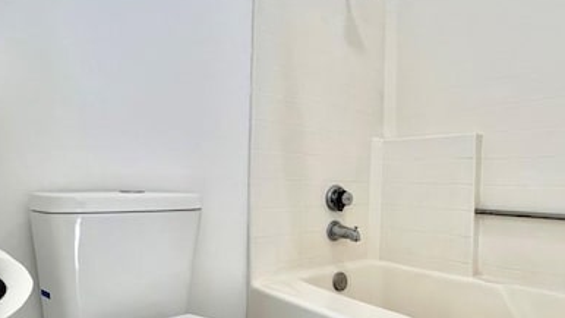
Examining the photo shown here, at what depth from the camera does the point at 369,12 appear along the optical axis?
2.01 meters

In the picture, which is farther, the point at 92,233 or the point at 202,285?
the point at 202,285

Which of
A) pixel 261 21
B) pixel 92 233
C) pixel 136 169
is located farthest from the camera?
pixel 261 21

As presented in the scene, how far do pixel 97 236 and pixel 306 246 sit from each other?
2.69 ft

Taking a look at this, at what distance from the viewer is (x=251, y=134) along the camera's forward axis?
165 centimetres

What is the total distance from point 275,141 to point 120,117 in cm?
54

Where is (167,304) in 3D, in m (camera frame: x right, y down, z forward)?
(-0.32, 0.42, 1.29)

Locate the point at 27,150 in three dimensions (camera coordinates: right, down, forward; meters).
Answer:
(-0.65, -0.02, 1.25)

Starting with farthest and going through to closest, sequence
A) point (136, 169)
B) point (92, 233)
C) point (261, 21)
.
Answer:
1. point (261, 21)
2. point (136, 169)
3. point (92, 233)

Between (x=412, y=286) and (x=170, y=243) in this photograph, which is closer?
(x=170, y=243)

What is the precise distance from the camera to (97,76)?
1.37m

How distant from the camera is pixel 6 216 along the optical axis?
1.22m

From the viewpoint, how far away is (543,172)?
1444 millimetres

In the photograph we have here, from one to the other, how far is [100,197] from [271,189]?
2.11 feet

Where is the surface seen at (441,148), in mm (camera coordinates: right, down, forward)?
(684, -44, 1750)

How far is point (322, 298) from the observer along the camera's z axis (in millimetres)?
1326

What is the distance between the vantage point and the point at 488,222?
1592mm

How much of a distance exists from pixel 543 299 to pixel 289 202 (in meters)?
0.99

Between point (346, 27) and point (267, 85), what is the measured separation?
520mm

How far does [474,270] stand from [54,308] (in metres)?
1.41

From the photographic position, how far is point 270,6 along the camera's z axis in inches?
67.0

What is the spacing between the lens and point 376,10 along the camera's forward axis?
6.68 ft

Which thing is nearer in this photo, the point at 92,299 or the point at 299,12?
the point at 92,299
